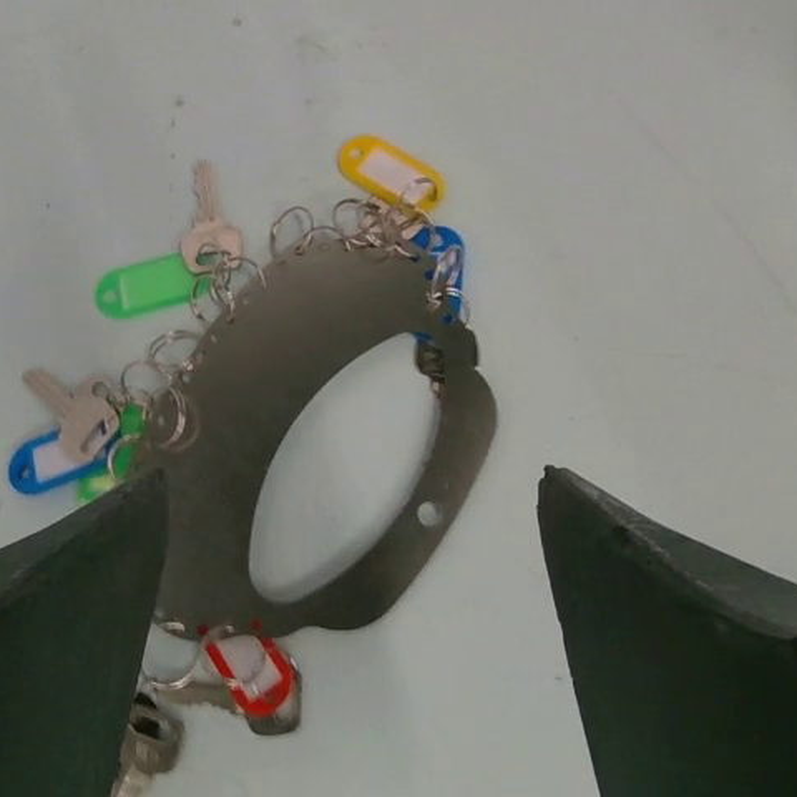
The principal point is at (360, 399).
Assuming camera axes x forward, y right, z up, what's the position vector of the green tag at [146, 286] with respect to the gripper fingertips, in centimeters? (14.5, -8.6, 6.6)
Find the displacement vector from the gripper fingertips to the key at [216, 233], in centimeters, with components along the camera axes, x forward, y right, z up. (14.8, -5.8, 8.8)
